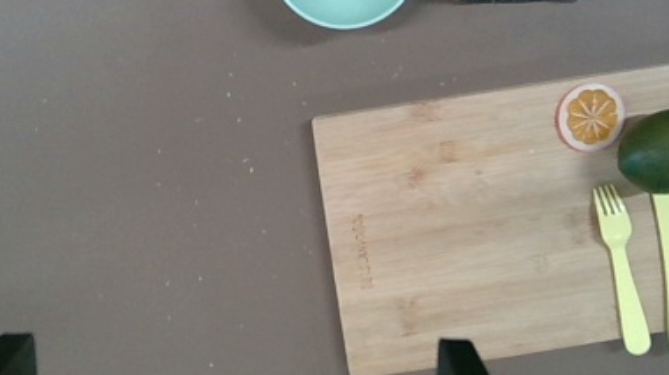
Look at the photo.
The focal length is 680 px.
[request] Is the rectangular wooden cutting board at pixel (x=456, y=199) left or right of the gripper, and by how much?
a: left by 16.0 centimeters
b: right by 16.0 centimeters
[reply] b
